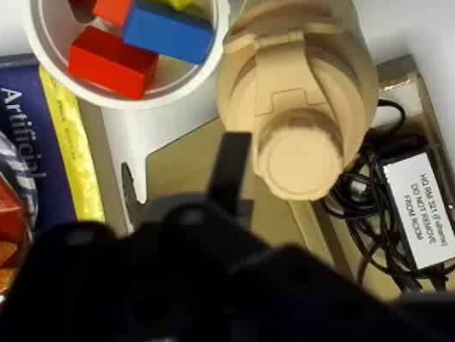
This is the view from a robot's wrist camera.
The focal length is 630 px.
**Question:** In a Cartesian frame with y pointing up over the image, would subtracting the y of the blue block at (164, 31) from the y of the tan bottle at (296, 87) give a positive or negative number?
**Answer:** Negative.

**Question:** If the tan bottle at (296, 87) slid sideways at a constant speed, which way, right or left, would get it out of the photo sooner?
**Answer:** Right.

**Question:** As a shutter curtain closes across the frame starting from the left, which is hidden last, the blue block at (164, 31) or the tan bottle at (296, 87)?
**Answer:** The tan bottle.

